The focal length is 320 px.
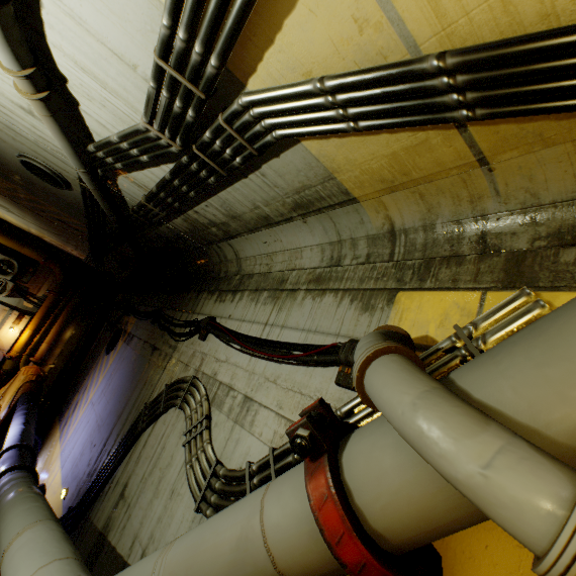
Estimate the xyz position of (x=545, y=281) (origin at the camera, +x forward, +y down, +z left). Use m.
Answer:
(1.92, -0.04, -1.49)

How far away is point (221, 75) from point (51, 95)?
2.05 m

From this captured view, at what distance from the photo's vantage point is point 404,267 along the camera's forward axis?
9.01 feet

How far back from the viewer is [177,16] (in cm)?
183

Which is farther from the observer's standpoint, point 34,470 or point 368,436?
point 34,470

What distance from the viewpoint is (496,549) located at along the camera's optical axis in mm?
1523

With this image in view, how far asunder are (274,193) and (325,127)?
126cm

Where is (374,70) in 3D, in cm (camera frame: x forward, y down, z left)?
(174, -117, -46)

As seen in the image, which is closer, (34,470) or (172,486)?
(172,486)

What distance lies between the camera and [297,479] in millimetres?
1602

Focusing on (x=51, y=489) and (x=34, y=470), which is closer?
(x=34, y=470)

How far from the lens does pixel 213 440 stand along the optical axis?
3514 mm

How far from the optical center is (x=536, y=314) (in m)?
1.81

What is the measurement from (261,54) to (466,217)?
1.80 m

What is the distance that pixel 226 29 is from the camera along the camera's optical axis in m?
1.78

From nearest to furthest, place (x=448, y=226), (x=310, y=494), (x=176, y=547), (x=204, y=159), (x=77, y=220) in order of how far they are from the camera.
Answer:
(x=310, y=494)
(x=176, y=547)
(x=448, y=226)
(x=204, y=159)
(x=77, y=220)

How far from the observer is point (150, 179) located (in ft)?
13.9

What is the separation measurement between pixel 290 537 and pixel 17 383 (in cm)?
1428

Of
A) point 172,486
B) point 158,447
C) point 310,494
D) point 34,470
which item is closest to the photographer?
point 310,494

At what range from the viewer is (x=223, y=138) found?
2705 millimetres

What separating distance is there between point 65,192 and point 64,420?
22.3 feet

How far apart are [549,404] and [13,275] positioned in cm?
1700

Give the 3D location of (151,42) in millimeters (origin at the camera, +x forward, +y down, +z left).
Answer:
(2234, -1730, 968)
